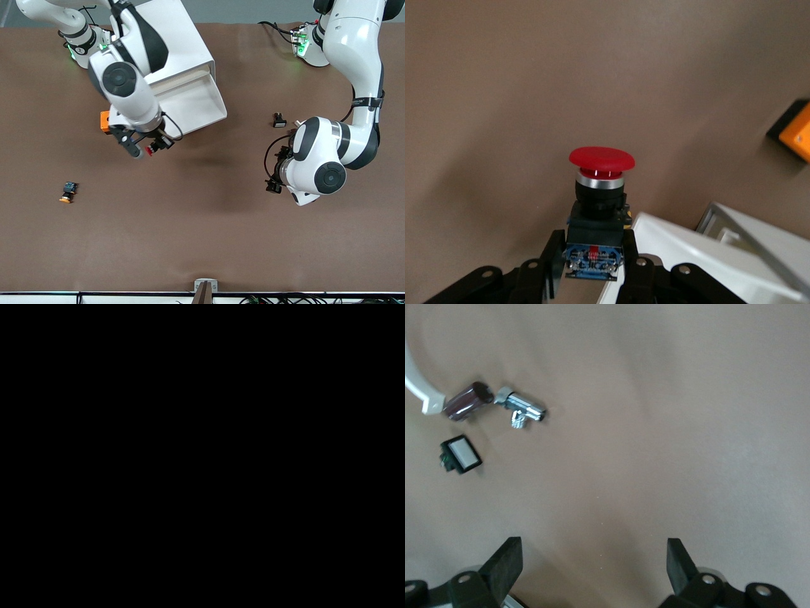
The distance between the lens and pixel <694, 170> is 405 mm.
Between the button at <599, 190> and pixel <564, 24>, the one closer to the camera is the button at <599, 190>.
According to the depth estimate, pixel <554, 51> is 370 mm from the camera.
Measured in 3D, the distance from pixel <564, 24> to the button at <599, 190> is 313 mm.
